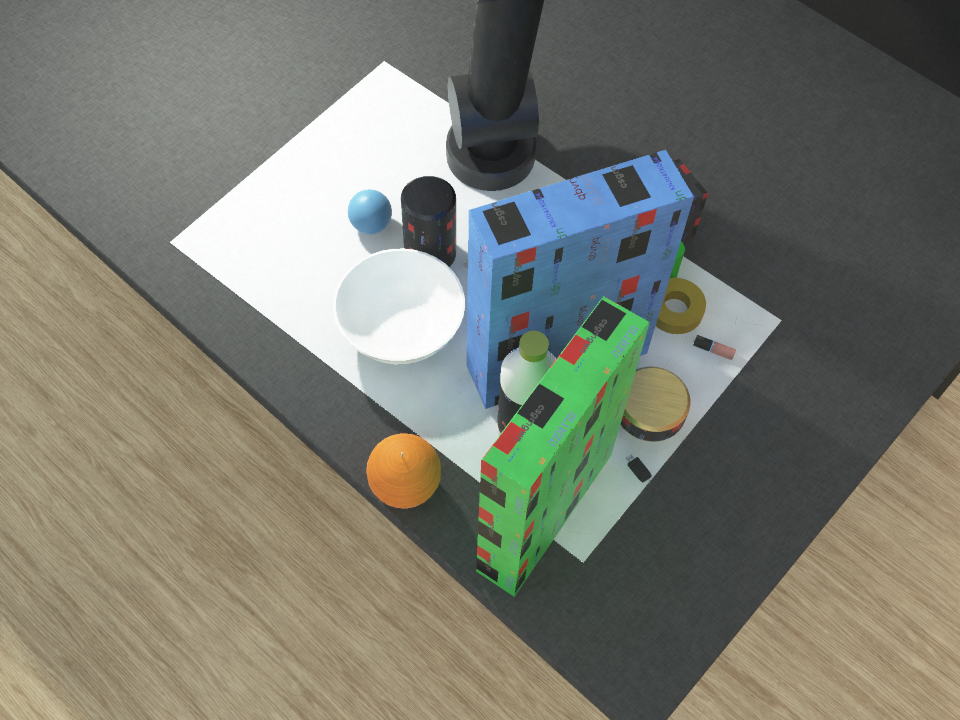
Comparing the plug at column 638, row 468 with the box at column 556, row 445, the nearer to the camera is the box.
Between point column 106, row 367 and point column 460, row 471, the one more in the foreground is point column 460, row 471.
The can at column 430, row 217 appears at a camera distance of 4 feet.
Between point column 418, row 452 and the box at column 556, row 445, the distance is 1 foot.
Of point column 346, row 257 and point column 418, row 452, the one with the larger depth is point column 346, row 257.
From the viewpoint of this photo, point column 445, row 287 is 5 feet away.
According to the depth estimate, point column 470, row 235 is 4 feet from the camera.
